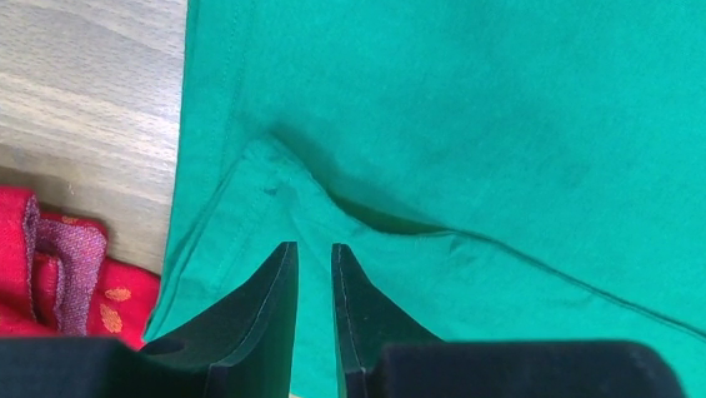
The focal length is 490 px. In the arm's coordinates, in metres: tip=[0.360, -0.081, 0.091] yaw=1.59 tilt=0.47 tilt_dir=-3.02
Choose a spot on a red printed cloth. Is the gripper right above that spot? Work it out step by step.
Red printed cloth: pixel (19, 270)
Going straight down, the gripper lands at: (329, 167)
Offset right in the image ≈ -0.137 m
Offset up in the image ≈ -0.039 m
Image right, in the arm's axes = (cos(yaw), sin(yaw)) = (cos(1.59), sin(1.59)) = (-0.019, 1.000)
Image up, in the arm's axes = (-sin(yaw), cos(yaw)) = (-1.000, -0.019)
Move = offset right × image right + offset up × image up = -0.137 × (-0.019, 1.000) + (-0.039) × (-1.000, -0.019) = (0.042, -0.136) m
Goal = tip + move = (0.360, -0.081) + (0.042, -0.136) = (0.402, -0.217) m
Length of the move = √(0.042² + (-0.136)²) = 0.142 m
Lined up (within 0.02 m)? 0.142 ≥ 0.02, so no
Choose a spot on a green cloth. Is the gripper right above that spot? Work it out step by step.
Green cloth: pixel (465, 83)
Going straight down, the gripper lands at: (329, 167)
Offset right in the image ≈ 0.057 m
Offset up in the image ≈ 0.038 m
Image right, in the arm's axes = (cos(yaw), sin(yaw)) = (cos(1.59), sin(1.59)) = (-0.019, 1.000)
Image up, in the arm's axes = (-sin(yaw), cos(yaw)) = (-1.000, -0.019)
Move = offset right × image right + offset up × image up = 0.057 × (-0.019, 1.000) + 0.038 × (-1.000, -0.019) = (-0.039, 0.056) m
Goal = tip + move = (0.360, -0.081) + (-0.039, 0.056) = (0.321, -0.025) m
Length of the move = √((-0.039)² + 0.056²) = 0.068 m
Lined up (within 0.02 m)? 0.068 ≥ 0.02, so no
